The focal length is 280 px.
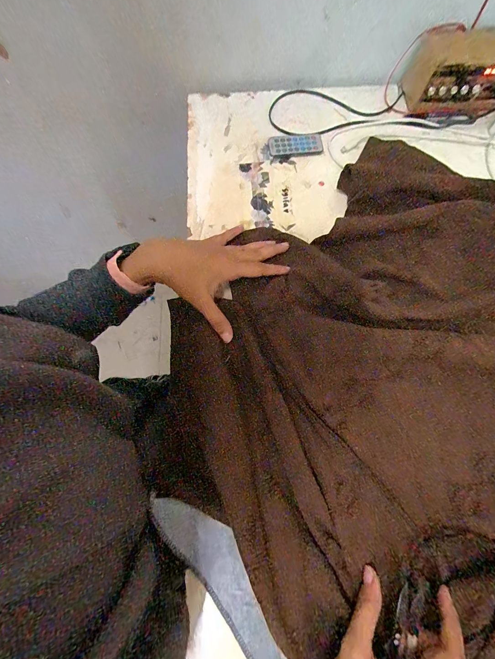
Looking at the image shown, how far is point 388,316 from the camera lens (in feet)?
1.069

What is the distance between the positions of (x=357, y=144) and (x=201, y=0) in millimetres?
271

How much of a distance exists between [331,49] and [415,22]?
0.576ft

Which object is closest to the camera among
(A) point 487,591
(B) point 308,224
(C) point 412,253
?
(A) point 487,591

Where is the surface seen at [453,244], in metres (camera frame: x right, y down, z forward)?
(0.266, -0.110, 0.347)

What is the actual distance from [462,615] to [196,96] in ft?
2.400

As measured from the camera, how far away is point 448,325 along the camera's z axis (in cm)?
31.7

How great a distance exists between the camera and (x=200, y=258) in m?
0.343

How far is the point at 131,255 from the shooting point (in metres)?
0.324

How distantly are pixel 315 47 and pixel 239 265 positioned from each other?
1.338 ft

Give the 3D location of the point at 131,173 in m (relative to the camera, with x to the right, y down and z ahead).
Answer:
(-0.254, -0.349, 0.644)

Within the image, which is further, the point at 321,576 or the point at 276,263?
the point at 276,263

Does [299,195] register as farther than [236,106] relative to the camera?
No

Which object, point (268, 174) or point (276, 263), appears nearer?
point (276, 263)

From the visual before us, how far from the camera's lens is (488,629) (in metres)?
0.231

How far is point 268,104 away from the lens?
1.553 ft

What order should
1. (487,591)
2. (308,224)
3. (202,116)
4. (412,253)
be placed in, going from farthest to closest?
(202,116) > (308,224) > (412,253) > (487,591)

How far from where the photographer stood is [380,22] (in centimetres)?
45.8

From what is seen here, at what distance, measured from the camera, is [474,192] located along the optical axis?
361mm

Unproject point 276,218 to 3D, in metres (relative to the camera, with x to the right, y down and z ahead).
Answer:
(0.045, -0.165, 0.414)

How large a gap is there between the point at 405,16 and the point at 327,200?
383 mm

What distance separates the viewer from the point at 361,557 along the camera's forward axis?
272 mm

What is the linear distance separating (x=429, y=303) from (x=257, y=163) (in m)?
0.329
